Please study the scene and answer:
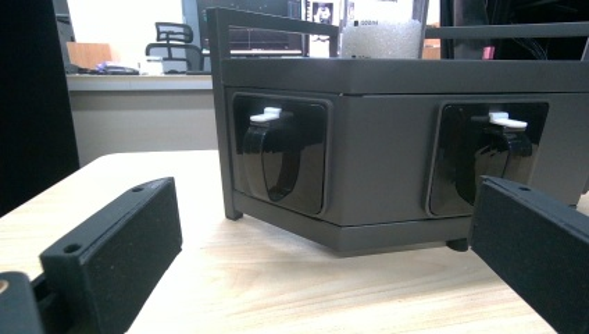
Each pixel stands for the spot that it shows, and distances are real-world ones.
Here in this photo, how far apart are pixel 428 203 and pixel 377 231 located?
0.032 meters

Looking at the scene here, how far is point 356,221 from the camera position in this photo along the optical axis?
0.159 m

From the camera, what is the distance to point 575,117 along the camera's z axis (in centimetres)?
16.6

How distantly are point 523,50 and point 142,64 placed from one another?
6.017 feet

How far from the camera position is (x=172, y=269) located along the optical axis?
0.164m

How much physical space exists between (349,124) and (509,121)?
3.00 inches

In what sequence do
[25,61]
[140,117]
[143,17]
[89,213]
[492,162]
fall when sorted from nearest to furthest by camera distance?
[492,162] → [89,213] → [25,61] → [140,117] → [143,17]

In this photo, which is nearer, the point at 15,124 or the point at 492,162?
the point at 492,162

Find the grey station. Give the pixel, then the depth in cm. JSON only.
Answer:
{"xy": [389, 146], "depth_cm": 15.0}

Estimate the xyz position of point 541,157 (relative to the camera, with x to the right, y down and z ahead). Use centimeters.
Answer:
(14.2, -0.6, 17.2)

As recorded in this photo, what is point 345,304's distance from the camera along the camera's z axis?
14.1 cm

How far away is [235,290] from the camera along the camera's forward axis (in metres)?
0.149

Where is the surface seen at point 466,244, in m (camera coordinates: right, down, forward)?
(0.106, 0.047, 0.185)

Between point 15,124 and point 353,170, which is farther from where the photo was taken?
point 15,124

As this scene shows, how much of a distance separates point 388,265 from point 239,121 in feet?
0.388

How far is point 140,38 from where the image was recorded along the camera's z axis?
327.3 centimetres

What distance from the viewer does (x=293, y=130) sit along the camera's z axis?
0.156 meters

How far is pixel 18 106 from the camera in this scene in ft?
3.091
